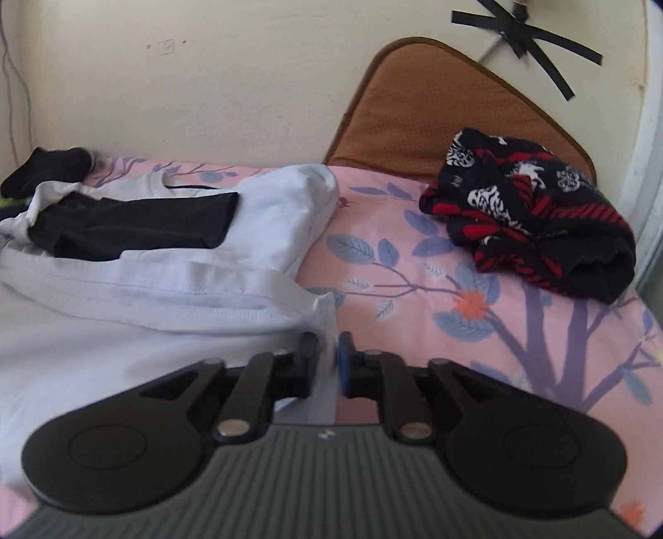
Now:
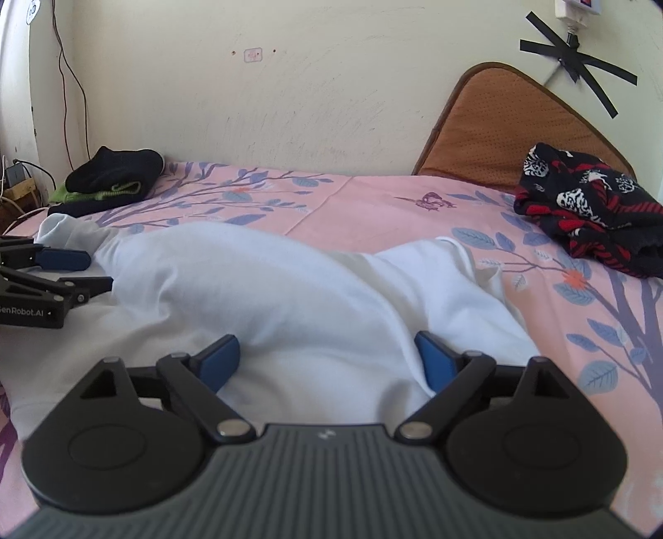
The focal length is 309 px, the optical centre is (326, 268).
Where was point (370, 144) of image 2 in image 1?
[278, 133]
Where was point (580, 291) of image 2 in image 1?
[473, 322]
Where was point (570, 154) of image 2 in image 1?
[503, 141]
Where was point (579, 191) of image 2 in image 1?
[494, 189]
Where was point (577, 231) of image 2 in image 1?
[486, 240]
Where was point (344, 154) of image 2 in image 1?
[253, 145]
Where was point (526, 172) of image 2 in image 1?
[449, 162]
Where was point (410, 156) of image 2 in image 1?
[321, 145]
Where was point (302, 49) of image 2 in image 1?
[210, 37]
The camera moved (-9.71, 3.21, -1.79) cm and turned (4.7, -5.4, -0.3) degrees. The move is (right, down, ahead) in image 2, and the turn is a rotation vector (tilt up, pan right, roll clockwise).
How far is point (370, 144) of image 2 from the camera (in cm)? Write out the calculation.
In image 1: (278, 133)
Lens distortion: too large to triangulate
Depth by eye ≈ 45.1 cm
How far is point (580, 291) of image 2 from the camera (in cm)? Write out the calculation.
In image 1: (473, 322)
Lens distortion: too large to triangulate
Depth by eye ≈ 19.1 cm
